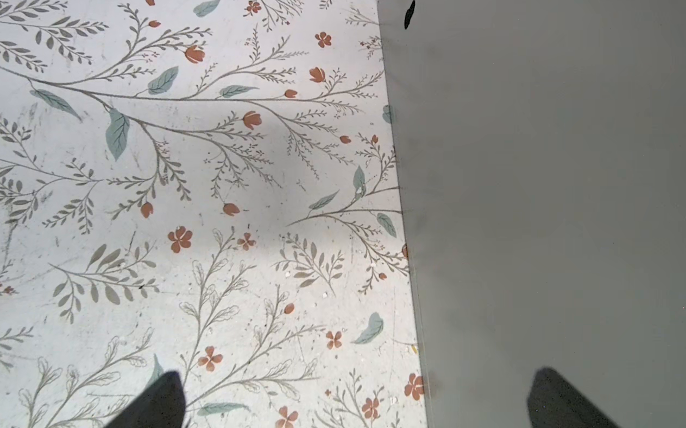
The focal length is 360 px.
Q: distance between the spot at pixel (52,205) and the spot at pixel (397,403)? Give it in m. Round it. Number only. 0.27
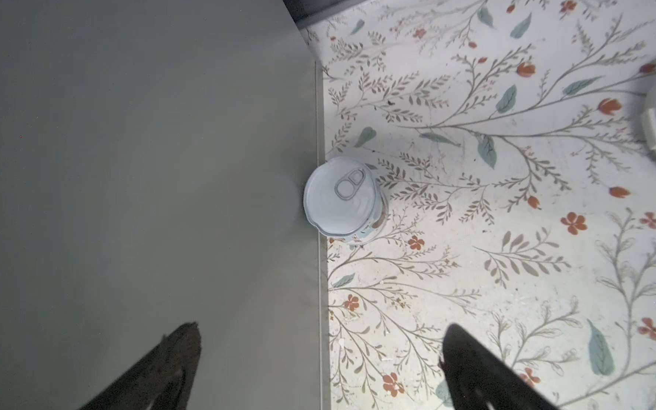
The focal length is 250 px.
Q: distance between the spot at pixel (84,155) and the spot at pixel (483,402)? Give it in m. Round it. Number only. 0.16
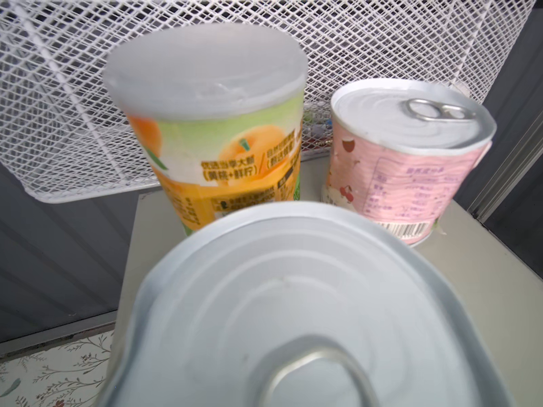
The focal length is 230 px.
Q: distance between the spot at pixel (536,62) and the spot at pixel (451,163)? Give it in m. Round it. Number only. 0.49
